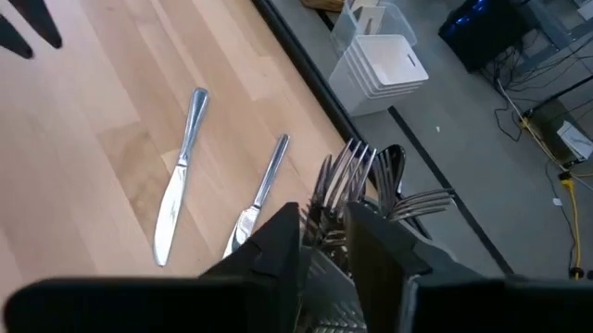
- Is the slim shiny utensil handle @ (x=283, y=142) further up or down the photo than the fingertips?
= up
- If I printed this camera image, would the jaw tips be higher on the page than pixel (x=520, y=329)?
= yes
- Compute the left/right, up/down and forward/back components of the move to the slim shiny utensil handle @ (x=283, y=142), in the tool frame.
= left: 0.028 m, down: 0.059 m, forward: 0.290 m
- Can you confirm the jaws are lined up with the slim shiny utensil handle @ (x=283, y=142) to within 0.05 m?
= no
